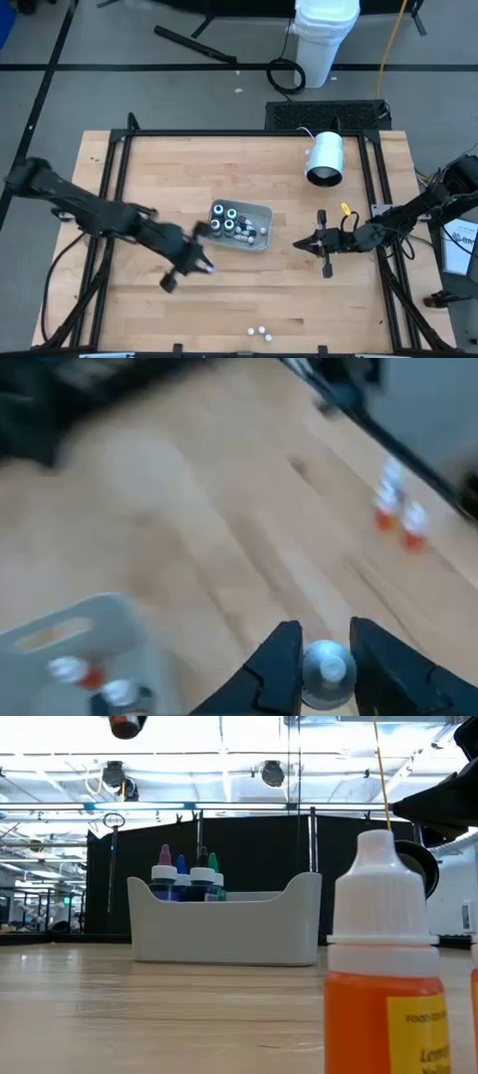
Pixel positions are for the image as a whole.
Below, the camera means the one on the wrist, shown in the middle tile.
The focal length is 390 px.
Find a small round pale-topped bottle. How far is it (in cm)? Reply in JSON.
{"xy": [326, 674], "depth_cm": 9.1}
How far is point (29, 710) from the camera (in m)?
0.32
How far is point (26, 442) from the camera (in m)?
0.26
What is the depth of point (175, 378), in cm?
55.6
